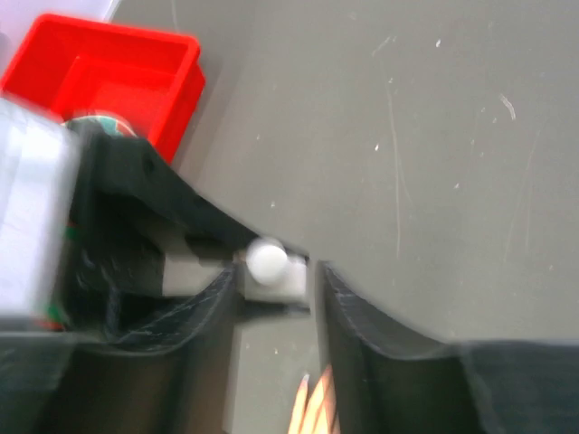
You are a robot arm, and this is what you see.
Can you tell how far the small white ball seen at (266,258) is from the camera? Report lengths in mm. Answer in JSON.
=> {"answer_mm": 133}
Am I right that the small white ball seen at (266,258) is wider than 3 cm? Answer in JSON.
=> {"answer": false}
